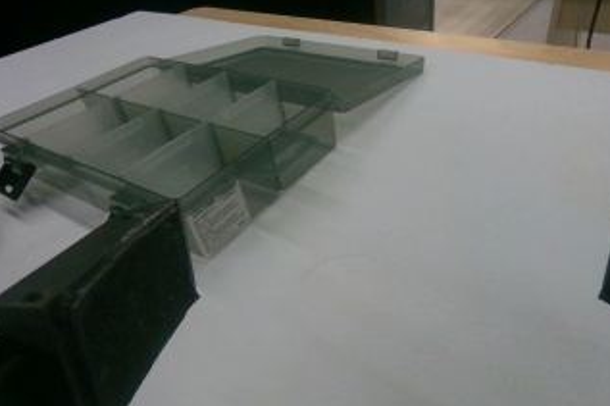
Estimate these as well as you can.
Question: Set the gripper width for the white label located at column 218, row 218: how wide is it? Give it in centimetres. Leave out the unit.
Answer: 3.3

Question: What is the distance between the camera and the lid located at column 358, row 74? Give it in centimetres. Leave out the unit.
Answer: 38.8

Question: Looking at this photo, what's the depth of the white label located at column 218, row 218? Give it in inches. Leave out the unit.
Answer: 8.7

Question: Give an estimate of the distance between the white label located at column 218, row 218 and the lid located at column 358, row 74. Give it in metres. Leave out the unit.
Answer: 0.227

